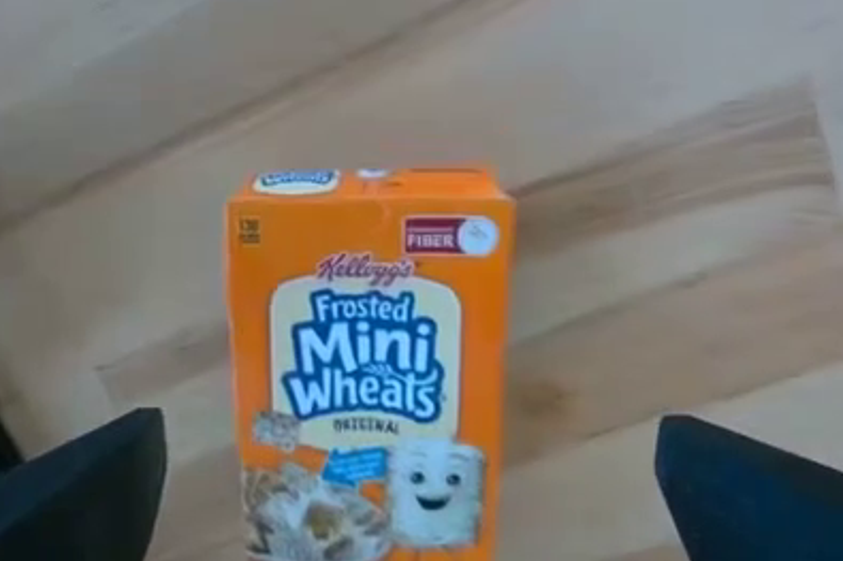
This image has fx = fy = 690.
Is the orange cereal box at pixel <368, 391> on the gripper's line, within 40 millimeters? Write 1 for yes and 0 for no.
1
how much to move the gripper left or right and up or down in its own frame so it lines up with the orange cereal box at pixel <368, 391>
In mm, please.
left by 6 millimeters / down by 24 millimeters
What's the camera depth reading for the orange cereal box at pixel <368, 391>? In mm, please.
180 millimeters
